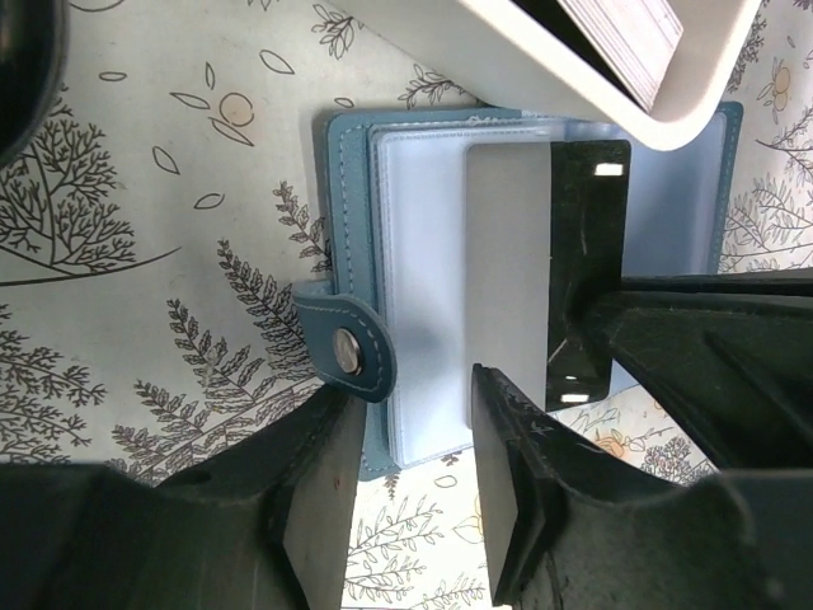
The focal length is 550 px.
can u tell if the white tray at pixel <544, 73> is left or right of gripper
right
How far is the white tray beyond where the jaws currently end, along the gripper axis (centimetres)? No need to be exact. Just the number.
1
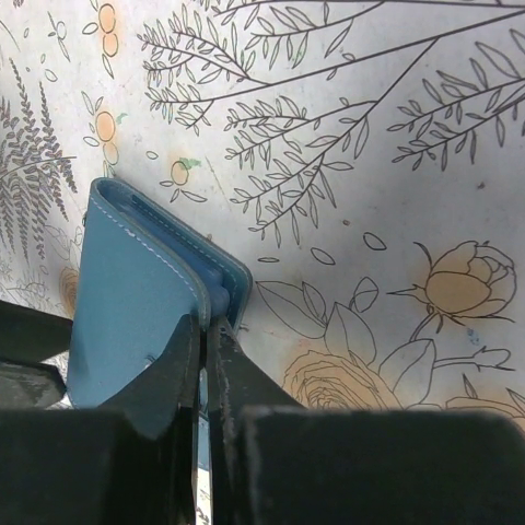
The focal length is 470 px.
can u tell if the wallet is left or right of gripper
left
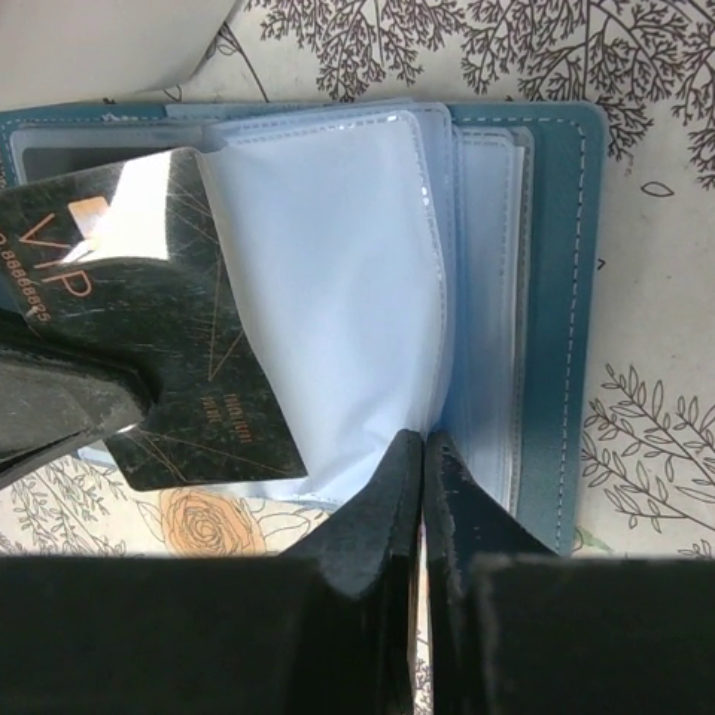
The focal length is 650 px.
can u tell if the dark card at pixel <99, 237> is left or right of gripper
left
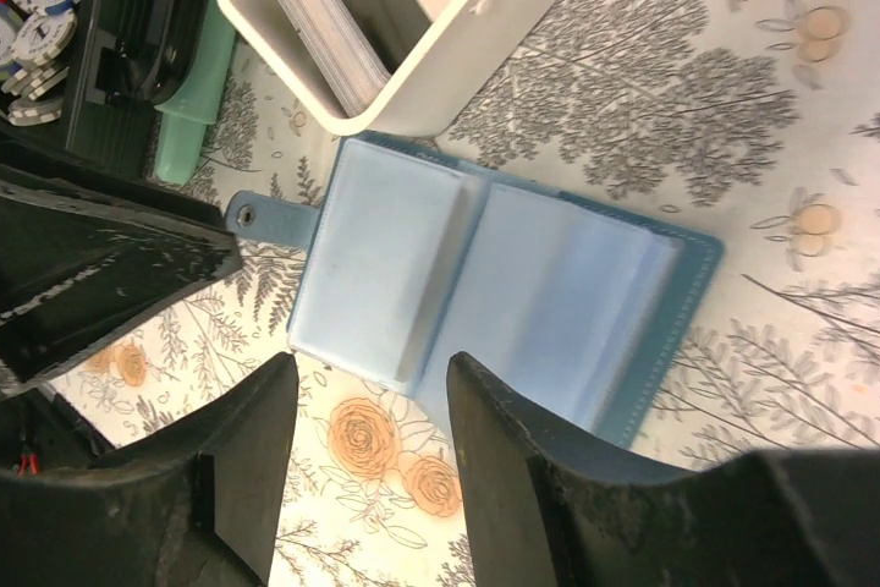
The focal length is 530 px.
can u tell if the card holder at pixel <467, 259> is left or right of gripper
right
